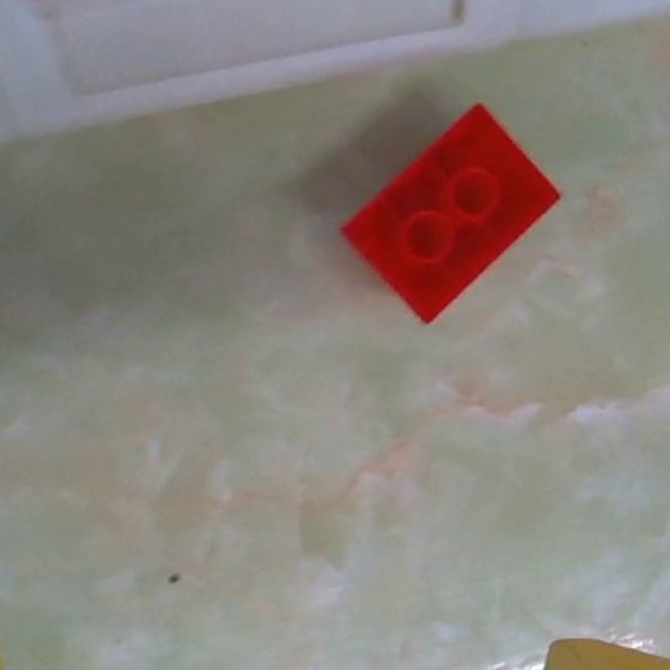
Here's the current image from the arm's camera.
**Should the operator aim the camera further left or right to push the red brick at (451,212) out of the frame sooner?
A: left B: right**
A

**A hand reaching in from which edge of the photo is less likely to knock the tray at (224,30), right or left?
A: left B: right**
B

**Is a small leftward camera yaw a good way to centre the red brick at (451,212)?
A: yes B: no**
B

